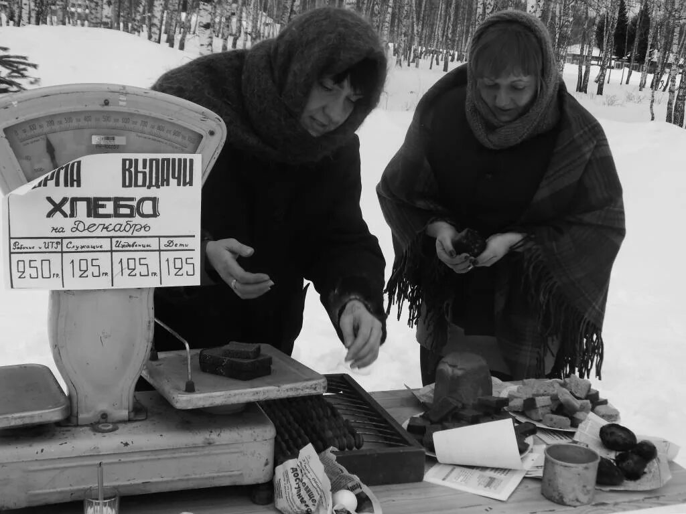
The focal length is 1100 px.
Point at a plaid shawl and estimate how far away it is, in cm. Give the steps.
Position in the image: (546, 251)
Endpoints: (398, 150), (601, 314)
Size in pixels = sqrt((601 - 398)**2 + (314 - 150)**2) = 261 px
Real size ~ 64.2 cm
Depth = focal length * real size / size in pixels = 1100 * 64.2 / 261 = 270.6 cm
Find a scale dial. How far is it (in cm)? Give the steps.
Position in the image: (93, 137)
Endpoints: (9, 144), (199, 133)
Size in pixels = sqrt((199 - 9)**2 + (144 - 133)**2) = 190 px
Real size ~ 30.1 cm
Depth = focal length * real size / size in pixels = 1100 * 30.1 / 190 = 174.3 cm
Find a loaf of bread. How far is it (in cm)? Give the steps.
Position in the image: (234, 365)
Endpoints: (199, 360), (270, 369)
Size in pixels = sqrt((270 - 199)**2 + (369 - 360)**2) = 72 px
Real size ~ 12.2 cm
Depth = focal length * real size / size in pixels = 1100 * 12.2 / 72 = 186.4 cm
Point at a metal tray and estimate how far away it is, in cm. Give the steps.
Position in the image: (226, 387)
Endpoints: (143, 375), (325, 382)
Size in pixels = sqrt((325 - 143)**2 + (382 - 375)**2) = 182 px
Real size ~ 30.6 cm
Depth = focal length * real size / size in pixels = 1100 * 30.6 / 182 = 184.9 cm
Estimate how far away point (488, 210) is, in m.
2.76
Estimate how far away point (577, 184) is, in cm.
269.4
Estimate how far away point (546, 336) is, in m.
2.71
